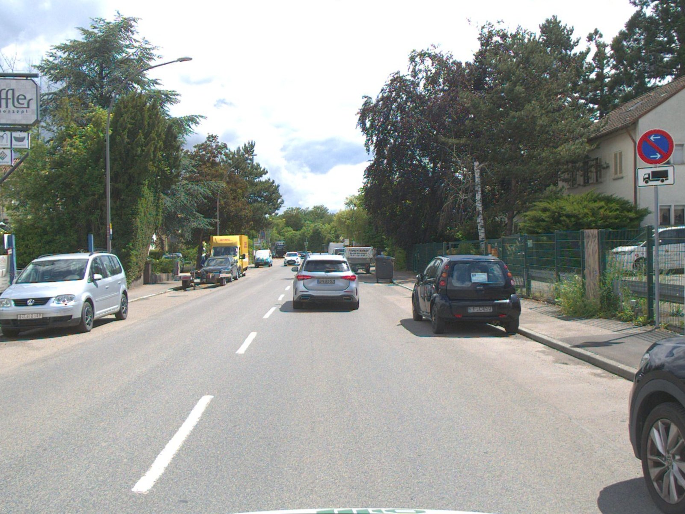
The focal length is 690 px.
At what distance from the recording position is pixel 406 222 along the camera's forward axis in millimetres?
42093

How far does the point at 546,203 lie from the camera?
107 ft

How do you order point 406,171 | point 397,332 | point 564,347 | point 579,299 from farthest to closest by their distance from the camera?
point 406,171 → point 579,299 → point 397,332 → point 564,347

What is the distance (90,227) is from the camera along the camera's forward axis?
32.8 m

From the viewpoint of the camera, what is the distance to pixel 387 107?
4330 cm

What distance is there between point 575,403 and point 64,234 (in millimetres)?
29182

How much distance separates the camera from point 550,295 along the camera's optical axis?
59.9 ft

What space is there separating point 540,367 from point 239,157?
214ft

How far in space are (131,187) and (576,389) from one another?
26830 mm

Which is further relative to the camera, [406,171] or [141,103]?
[406,171]

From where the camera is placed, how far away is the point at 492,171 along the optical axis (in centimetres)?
3686

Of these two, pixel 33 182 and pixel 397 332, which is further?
pixel 33 182

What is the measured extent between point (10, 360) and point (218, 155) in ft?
191

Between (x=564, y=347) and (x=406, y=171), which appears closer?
(x=564, y=347)

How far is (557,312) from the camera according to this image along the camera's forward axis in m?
15.5

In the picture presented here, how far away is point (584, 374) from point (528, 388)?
1.45 m

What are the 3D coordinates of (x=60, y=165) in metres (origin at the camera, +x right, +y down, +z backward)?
(-12.77, -3.96, -31.18)

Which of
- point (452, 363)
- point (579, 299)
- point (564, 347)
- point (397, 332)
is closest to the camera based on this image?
point (452, 363)

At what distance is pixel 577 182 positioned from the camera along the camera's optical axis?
41012 mm

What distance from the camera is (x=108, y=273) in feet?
53.3

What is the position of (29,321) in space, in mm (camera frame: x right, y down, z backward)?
(-6250, 1215, -13755)

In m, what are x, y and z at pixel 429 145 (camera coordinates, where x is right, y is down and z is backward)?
(5.01, -6.13, -40.02)

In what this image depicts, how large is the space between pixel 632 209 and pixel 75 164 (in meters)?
25.4
